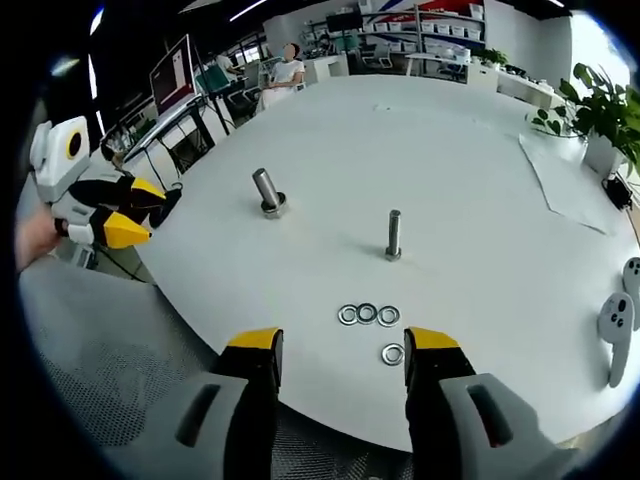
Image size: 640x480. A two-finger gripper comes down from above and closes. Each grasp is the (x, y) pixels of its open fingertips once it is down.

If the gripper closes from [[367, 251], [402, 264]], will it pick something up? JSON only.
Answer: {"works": false, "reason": "misses"}

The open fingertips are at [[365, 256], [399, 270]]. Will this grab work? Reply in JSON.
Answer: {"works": false, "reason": "misses"}

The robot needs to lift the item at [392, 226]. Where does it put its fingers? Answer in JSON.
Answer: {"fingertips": [[377, 251], [409, 223]]}

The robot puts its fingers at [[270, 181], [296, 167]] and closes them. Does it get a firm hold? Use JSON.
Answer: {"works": false, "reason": "finger_hits_object"}

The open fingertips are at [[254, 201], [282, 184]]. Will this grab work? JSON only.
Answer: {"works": true}

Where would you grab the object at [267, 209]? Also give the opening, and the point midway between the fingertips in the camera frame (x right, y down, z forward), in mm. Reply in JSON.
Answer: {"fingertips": [[253, 199], [281, 184]], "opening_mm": 40, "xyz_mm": [-85, -58, 252]}

